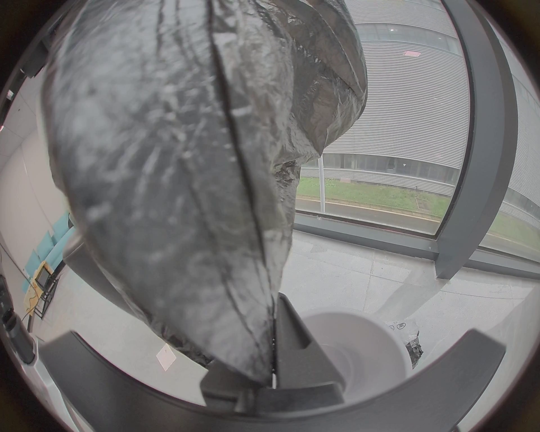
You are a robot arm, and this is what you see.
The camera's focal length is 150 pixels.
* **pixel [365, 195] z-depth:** 58.9 cm
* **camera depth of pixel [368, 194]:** 59.0 cm
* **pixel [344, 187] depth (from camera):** 63.8 cm
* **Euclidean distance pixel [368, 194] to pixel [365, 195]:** 1.9 cm
